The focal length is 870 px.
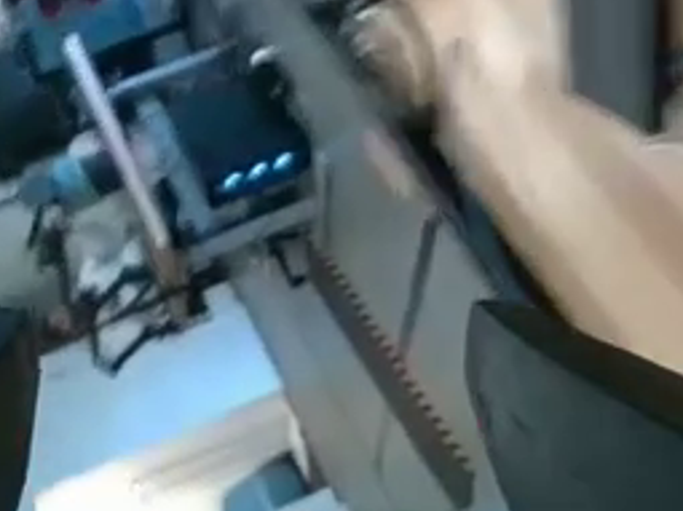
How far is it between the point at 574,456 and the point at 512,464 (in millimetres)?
15

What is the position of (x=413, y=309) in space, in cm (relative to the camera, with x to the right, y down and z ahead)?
(25.0, 19.4, 334.2)

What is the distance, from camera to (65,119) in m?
4.212

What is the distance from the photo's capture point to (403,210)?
119.84 inches

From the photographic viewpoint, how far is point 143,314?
404.9 centimetres

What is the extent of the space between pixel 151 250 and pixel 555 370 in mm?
3559

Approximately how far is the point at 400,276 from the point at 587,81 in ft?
9.697

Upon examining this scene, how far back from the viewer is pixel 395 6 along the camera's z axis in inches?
20.08

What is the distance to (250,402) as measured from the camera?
4.907 m

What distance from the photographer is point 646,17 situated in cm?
32.0

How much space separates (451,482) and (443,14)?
130.57 inches

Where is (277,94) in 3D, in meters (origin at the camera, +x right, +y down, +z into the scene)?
(-0.286, -0.696, 3.733)

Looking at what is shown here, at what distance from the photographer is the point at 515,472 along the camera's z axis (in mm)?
105

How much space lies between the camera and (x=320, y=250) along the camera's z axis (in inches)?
158.95

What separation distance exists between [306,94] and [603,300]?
3133 millimetres

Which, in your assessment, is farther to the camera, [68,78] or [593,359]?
[68,78]

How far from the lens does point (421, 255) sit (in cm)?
306.0

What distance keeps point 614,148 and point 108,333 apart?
4.025 metres

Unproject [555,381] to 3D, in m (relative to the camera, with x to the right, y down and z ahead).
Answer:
(0.021, 0.012, 0.093)
